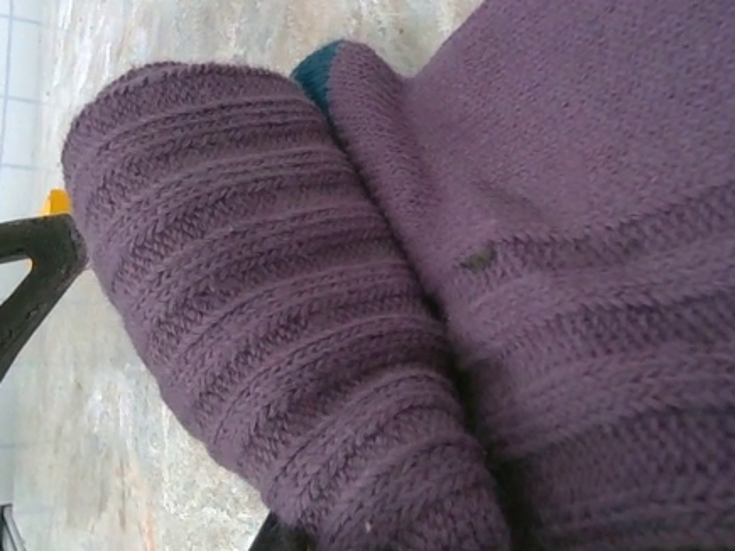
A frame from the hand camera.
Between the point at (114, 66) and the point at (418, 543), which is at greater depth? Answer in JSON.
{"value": "point at (114, 66)"}

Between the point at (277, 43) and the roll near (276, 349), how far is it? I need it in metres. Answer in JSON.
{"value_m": 0.117}

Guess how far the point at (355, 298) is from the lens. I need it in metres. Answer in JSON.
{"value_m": 0.085}

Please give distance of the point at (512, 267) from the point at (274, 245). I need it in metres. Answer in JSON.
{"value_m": 0.031}

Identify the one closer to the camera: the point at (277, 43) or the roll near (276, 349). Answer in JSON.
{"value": "roll near (276, 349)"}

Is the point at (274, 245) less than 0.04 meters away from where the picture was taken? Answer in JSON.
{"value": false}

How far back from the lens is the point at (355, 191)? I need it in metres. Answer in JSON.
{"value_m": 0.099}

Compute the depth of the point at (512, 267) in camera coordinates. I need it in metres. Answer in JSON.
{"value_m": 0.081}

